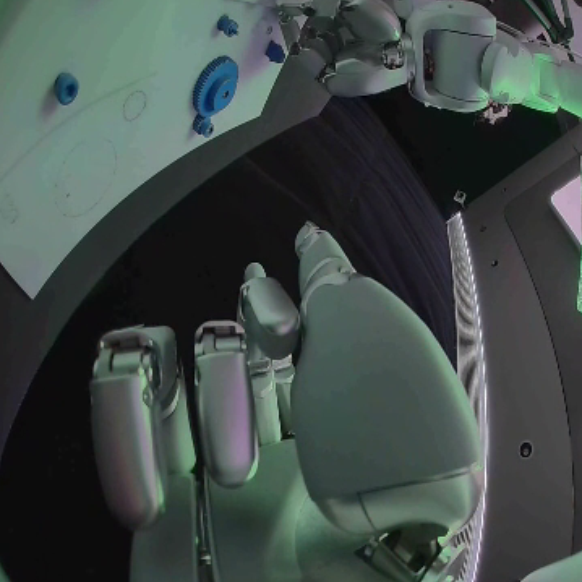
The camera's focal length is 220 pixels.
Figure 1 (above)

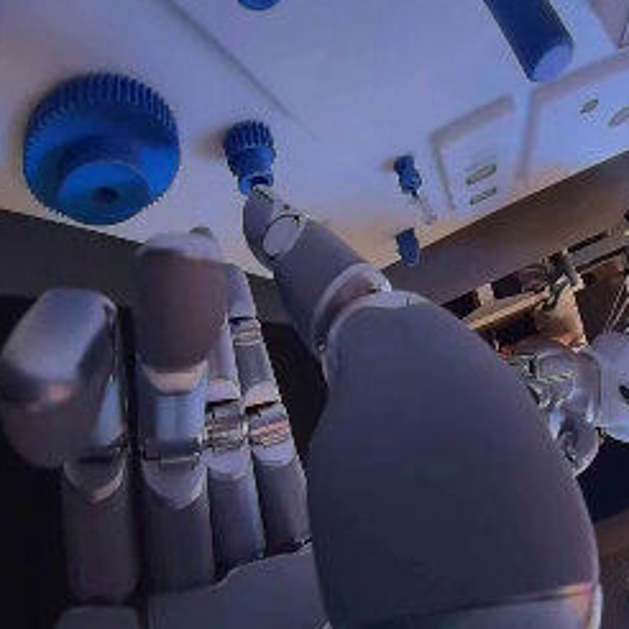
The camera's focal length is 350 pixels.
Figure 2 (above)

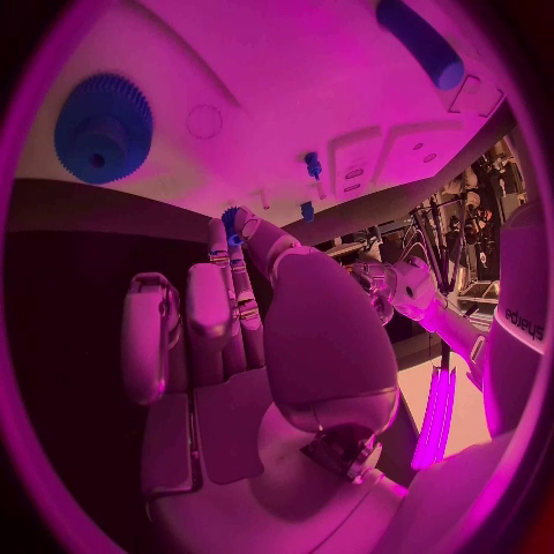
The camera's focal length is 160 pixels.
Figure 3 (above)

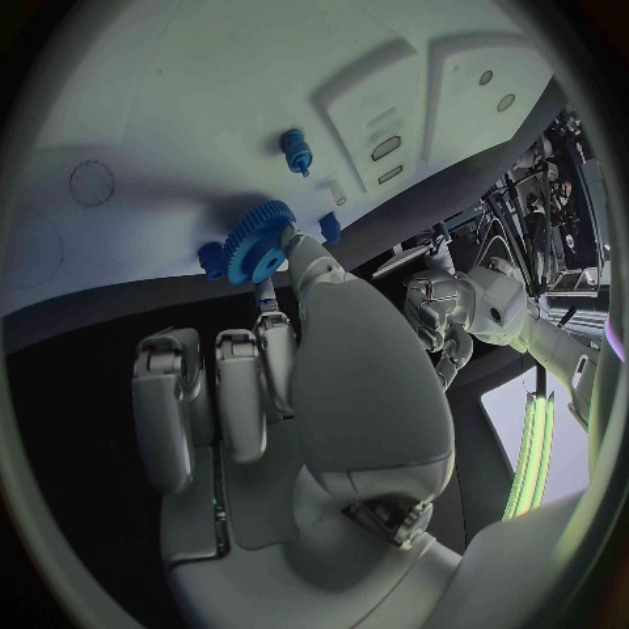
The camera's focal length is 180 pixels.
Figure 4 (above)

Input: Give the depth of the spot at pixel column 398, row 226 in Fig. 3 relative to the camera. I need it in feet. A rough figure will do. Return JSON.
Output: {"result_ft": 3}
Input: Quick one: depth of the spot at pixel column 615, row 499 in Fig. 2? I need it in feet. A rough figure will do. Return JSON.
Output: {"result_ft": 7}
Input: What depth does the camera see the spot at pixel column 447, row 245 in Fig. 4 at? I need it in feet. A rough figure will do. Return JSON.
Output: {"result_ft": 4}
